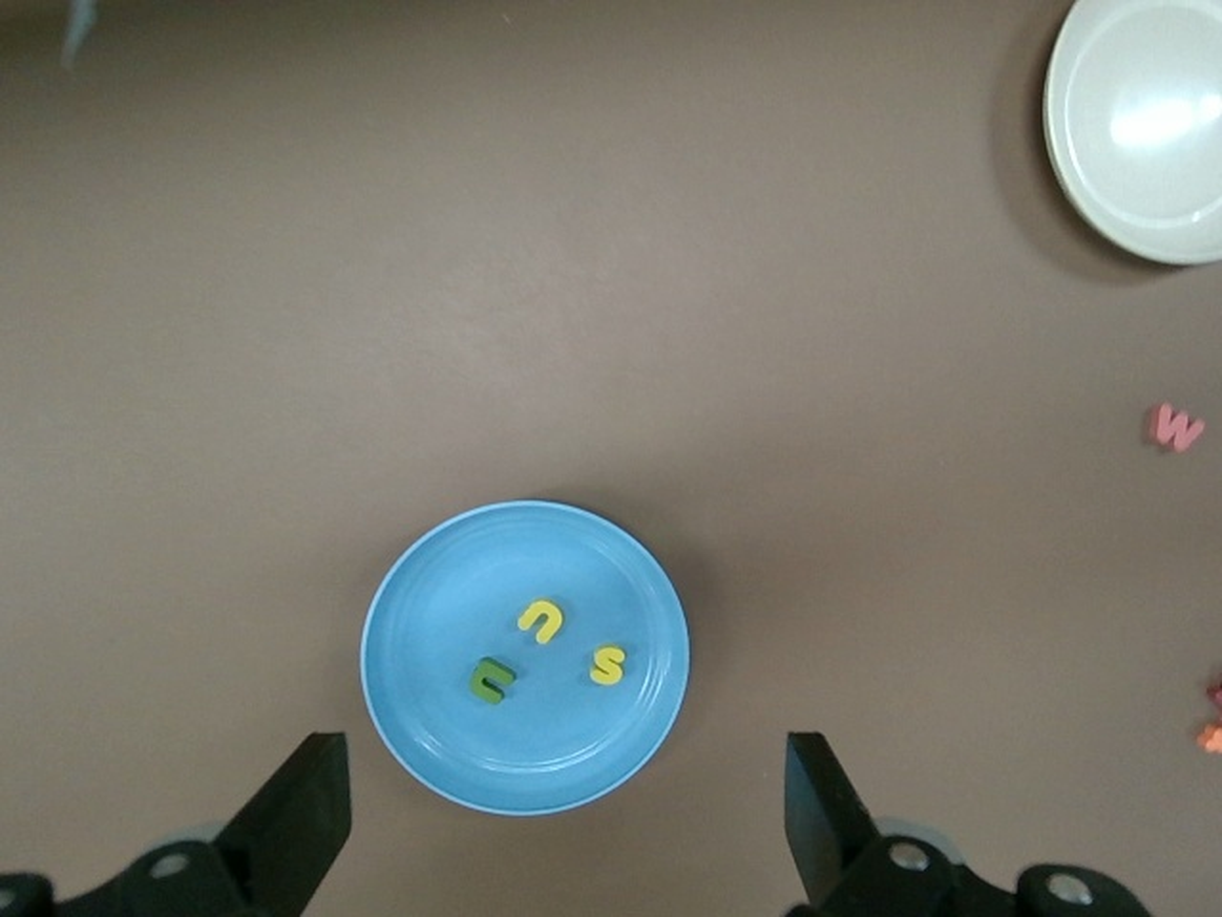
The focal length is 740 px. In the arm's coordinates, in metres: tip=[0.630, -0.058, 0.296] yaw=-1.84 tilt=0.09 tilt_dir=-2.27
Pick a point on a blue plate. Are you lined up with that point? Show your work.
Blue plate: pixel (438, 736)
Spot straight below the gripper: (560, 512)
Gap right in the image ≈ -0.080 m
Gap up in the image ≈ -0.141 m
Image right, in the arm's axes = (cos(yaw), sin(yaw)) = (cos(-1.84), sin(-1.84)) = (-0.266, -0.964)
Image up, in the arm's axes = (-sin(yaw), cos(yaw)) = (0.964, -0.266)
Move = gap right × image right + gap up × image up = -0.080 × (-0.266, -0.964) + (-0.141) × (0.964, -0.266) = (-0.115, 0.115) m
Goal = tip + move = (0.630, -0.058) + (-0.115, 0.115) = (0.515, 0.057) m
Length of the move = √((-0.115)² + 0.115²) = 0.163 m
Lined up (within 0.02 m)? 0.163 ≥ 0.02, so no
